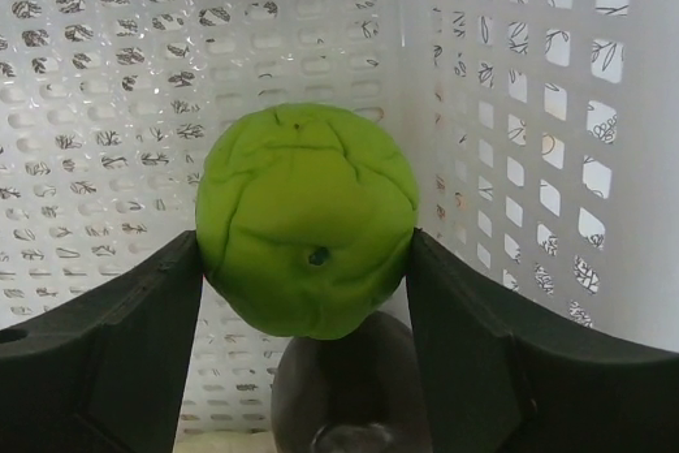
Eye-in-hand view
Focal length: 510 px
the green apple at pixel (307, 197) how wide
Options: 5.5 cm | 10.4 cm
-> 5.5 cm
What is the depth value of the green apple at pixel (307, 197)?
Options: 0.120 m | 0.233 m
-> 0.120 m
